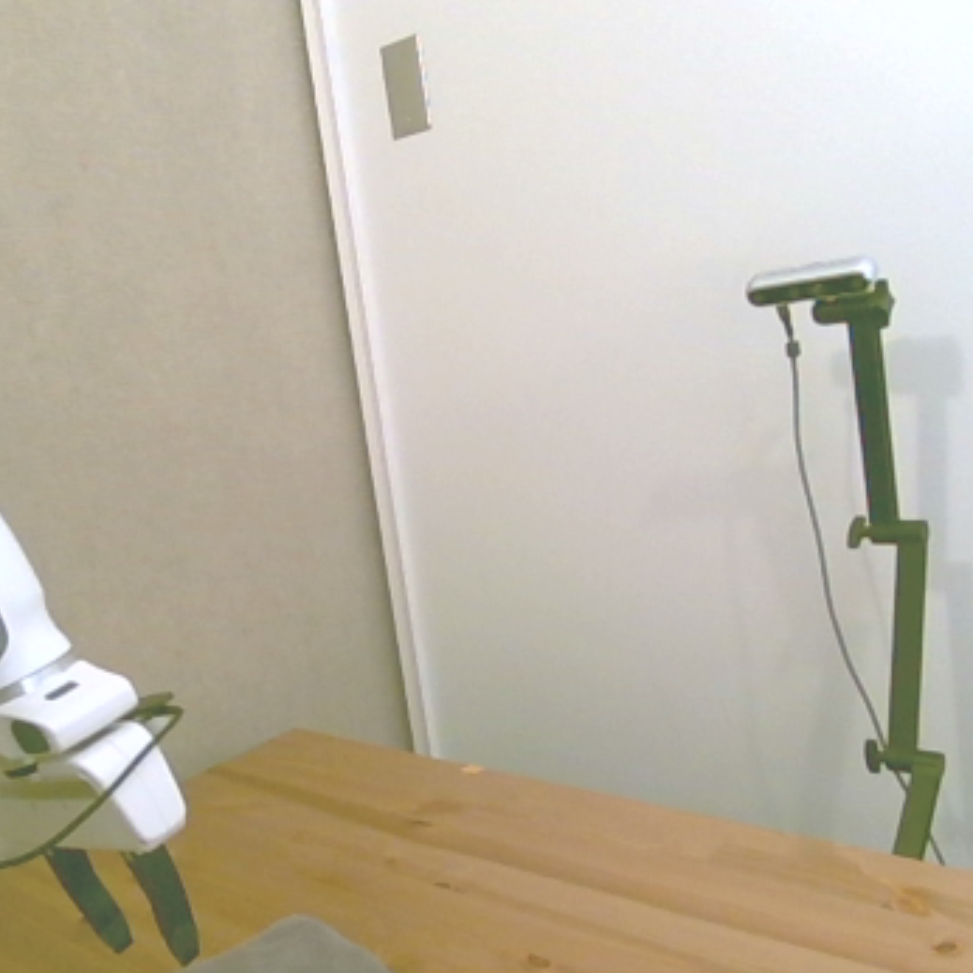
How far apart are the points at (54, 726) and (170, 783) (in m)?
0.077
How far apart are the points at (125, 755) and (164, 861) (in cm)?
9.0
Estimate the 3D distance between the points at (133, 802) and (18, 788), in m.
0.139
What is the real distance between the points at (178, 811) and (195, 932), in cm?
10.7
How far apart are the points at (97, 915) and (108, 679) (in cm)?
19.7
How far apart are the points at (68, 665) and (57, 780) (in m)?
0.075
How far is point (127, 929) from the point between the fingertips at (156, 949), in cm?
4.2
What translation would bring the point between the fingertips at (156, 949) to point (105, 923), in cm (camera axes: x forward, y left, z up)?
1.8, 4.1, 1.3
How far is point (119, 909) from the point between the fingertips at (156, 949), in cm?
4.7
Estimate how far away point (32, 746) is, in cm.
66.9
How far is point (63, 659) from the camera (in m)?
0.705
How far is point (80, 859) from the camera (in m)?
0.780
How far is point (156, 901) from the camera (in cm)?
71.3
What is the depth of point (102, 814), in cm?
68.6
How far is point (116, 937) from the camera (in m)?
0.794
